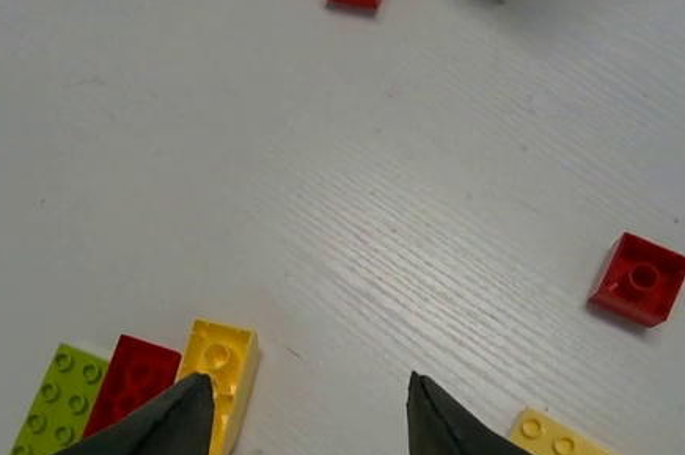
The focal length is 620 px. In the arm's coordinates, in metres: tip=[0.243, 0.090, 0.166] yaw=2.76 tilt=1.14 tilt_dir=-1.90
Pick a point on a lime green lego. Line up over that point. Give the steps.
Lime green lego: at (68, 393)
Going straight down, the gripper lands at: (360, 432)
Gap right in the image ≈ -0.142 m
Gap up in the image ≈ 0.018 m
Image right, in the arm's axes = (cos(yaw), sin(yaw)) = (cos(2.76), sin(2.76)) = (-0.928, 0.372)
Image up, in the arm's axes = (-sin(yaw), cos(yaw)) = (-0.372, -0.928)
Move = gap right · image right + gap up · image up = -0.142 · (-0.928, 0.372) + 0.018 · (-0.372, -0.928) = (0.125, -0.070) m
New position = tip + move = (0.243, 0.090) + (0.125, -0.070) = (0.368, 0.020) m
Distance to move = √(0.125² + (-0.070)²) = 0.143 m
Lined up to begin with (within 0.02 m)? 0.143 ≥ 0.02, so no
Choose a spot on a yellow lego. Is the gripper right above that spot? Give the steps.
Yellow lego: at (220, 350)
Going straight down, the gripper lands at: (360, 432)
Gap right in the image ≈ -0.066 m
Gap up in the image ≈ 0.038 m
Image right, in the arm's axes = (cos(yaw), sin(yaw)) = (cos(2.76), sin(2.76)) = (-0.928, 0.372)
Image up, in the arm's axes = (-sin(yaw), cos(yaw)) = (-0.372, -0.928)
Move = gap right · image right + gap up · image up = -0.066 · (-0.928, 0.372) + 0.038 · (-0.372, -0.928) = (0.047, -0.060) m
New position = tip + move = (0.243, 0.090) + (0.047, -0.060) = (0.290, 0.030) m
Distance to move = √(0.047² + (-0.060)²) = 0.076 m
Lined up (within 0.02 m)? 0.076 ≥ 0.02, so no
